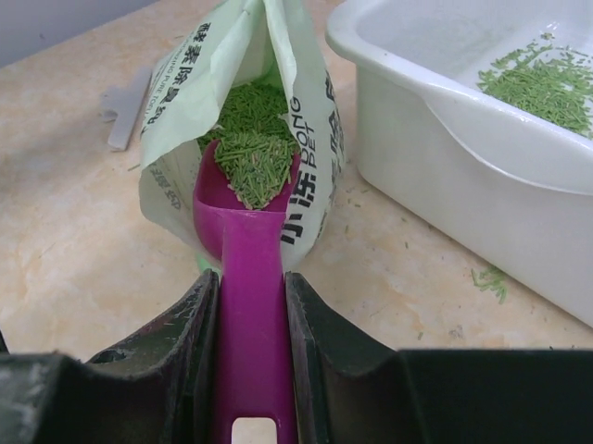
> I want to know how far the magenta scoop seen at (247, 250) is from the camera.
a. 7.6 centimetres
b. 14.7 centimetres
b.
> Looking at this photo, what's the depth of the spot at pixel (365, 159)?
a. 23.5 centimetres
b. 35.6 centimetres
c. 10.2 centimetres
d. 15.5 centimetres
b.
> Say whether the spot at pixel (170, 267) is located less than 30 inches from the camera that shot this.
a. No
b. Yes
b.
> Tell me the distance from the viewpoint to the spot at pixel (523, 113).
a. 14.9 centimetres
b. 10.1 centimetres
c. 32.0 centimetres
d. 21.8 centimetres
d.
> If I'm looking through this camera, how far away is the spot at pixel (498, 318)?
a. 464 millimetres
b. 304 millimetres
b.
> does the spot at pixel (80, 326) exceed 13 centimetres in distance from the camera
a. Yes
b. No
a.
